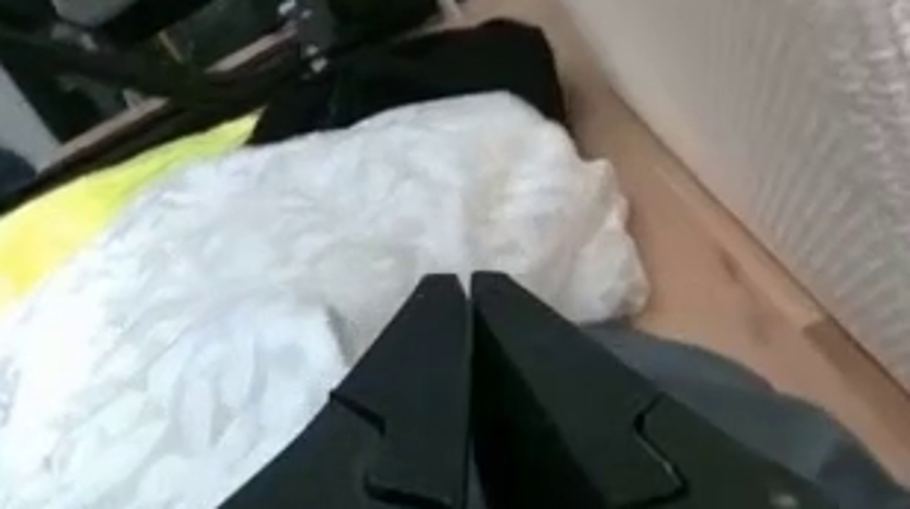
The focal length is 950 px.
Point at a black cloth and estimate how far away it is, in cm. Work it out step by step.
Location: (490, 57)
Endpoints: (286, 88), (553, 70)
Size in the image = sqrt((553 - 286)^2 + (88 - 70)^2) = 268 px
True size ≈ 15.1 cm
Depth = focal length * true size / size in the image = 950 * 15.1 / 268 = 53.5 cm
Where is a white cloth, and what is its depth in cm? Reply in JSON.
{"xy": [116, 404], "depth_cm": 26.8}
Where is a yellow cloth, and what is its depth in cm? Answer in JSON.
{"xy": [25, 245], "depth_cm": 58.3}
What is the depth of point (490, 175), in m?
0.378
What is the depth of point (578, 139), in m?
0.474
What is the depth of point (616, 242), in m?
0.362
